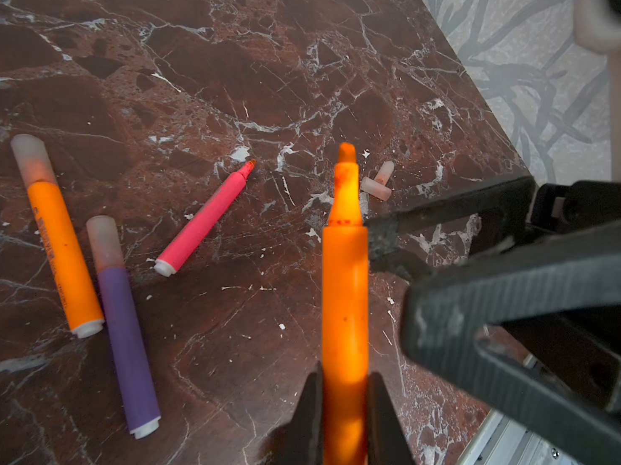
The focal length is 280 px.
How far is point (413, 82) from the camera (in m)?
0.494
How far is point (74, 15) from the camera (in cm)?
25.0
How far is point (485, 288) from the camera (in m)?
0.055
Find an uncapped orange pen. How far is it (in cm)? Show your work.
Location: (344, 283)
Edges: (321, 312), (368, 312)
Apparent span = 368 − 321 = 47 px
Actual span ≈ 1.5 cm
Depth = focal length × actual span ÷ apparent span = 280 × 1.5 ÷ 47 = 8.9 cm
